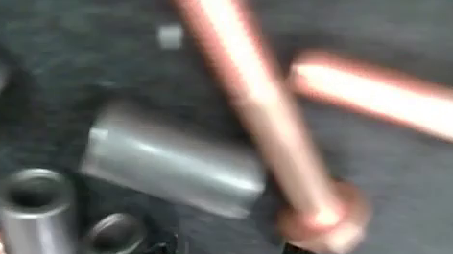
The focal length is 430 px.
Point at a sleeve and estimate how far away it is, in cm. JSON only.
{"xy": [172, 158], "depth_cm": 8.8}
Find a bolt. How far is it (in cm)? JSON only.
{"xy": [249, 84], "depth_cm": 8.3}
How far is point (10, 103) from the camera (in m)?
0.100
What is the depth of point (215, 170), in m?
0.090
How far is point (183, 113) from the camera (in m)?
0.100
